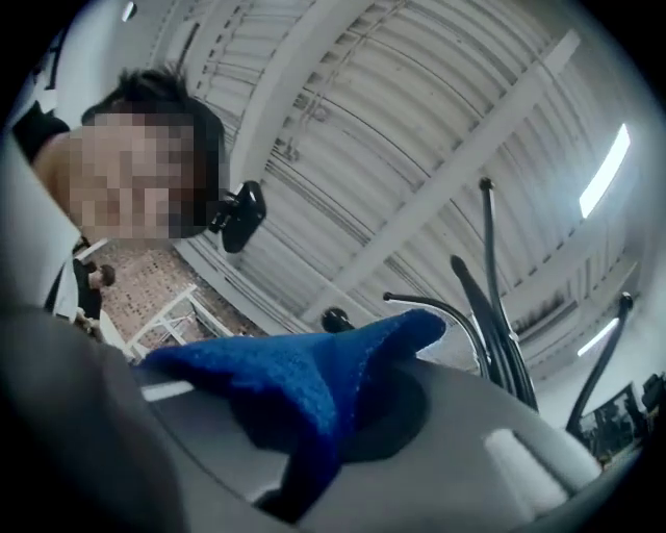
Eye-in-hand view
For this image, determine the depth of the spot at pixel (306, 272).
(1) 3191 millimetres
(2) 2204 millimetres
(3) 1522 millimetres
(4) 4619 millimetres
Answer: 2
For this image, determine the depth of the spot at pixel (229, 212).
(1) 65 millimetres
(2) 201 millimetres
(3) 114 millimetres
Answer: 2
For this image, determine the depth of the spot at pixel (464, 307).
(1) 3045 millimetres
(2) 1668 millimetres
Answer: 2
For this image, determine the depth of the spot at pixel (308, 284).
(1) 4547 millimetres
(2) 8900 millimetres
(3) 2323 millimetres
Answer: 3
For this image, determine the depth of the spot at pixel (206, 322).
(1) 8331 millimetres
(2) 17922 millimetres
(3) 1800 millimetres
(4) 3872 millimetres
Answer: 3
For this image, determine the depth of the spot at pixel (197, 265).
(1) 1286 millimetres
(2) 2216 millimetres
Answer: 2
